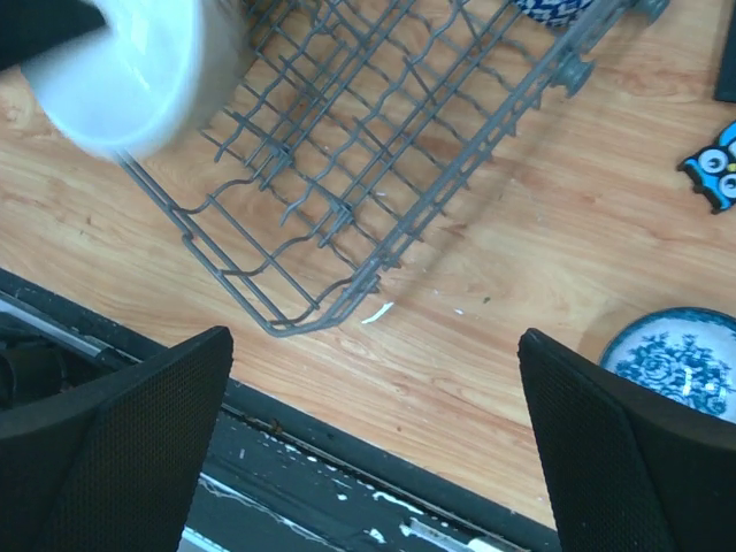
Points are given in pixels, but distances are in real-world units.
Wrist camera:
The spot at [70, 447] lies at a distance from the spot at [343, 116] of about 16.5 inches.
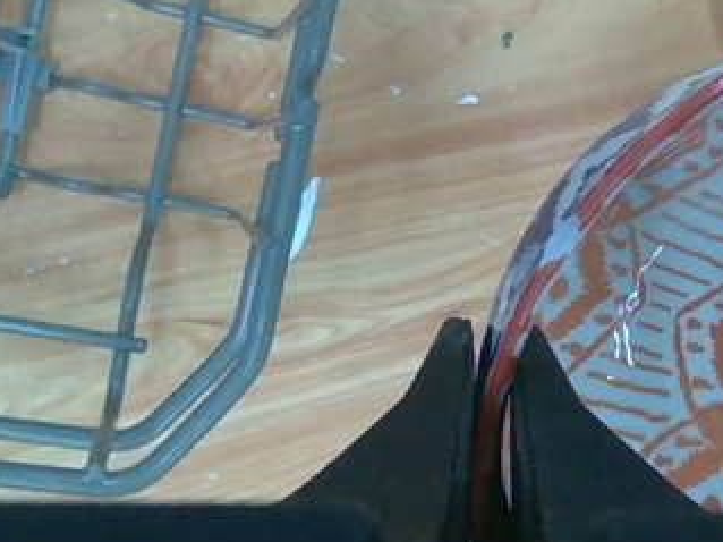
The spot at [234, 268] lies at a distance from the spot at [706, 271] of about 7.5 inches.
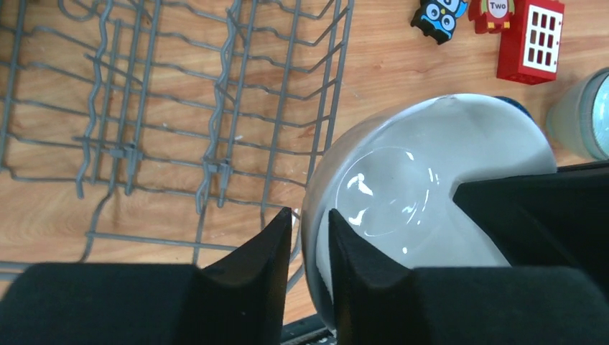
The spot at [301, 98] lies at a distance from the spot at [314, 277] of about 9.6 inches.
